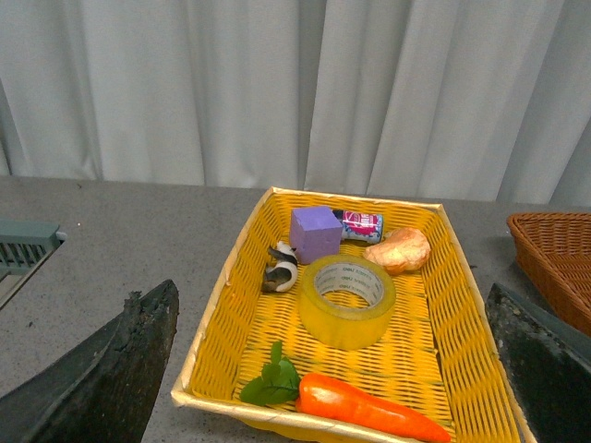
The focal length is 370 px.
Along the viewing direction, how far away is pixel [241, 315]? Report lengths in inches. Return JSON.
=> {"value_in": 16.5}
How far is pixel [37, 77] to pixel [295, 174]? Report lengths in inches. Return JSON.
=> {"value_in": 18.8}
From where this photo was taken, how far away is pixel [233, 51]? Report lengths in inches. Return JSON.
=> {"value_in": 23.9}
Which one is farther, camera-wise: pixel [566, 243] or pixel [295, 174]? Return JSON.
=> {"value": "pixel [295, 174]"}
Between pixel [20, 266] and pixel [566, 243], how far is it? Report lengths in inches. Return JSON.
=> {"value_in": 35.1}
